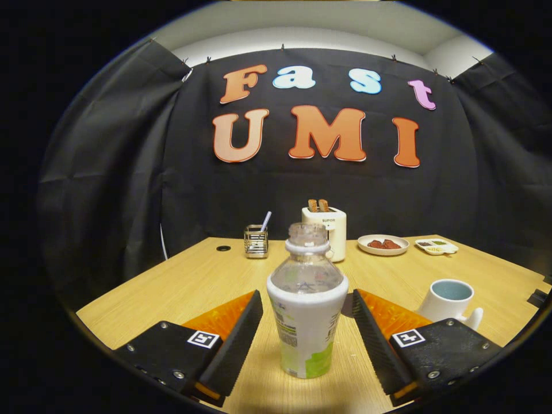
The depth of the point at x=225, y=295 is 35 cm.
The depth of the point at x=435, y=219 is 69 cm.
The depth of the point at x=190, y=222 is 84 cm.
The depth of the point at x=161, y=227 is 81 cm.
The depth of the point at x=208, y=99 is 82 cm.
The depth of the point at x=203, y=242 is 68 cm.
